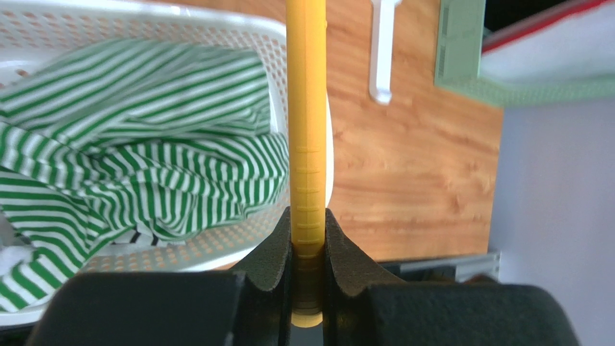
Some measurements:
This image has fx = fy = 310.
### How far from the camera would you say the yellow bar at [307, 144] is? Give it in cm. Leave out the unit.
8.9

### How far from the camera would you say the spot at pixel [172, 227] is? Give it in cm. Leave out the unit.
26.8

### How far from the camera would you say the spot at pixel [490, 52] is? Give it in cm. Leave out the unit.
52.9

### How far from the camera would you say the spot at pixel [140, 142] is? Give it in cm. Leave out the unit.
24.2

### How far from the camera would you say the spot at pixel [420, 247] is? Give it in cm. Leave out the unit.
62.3

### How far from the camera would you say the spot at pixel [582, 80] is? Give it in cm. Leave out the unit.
57.2

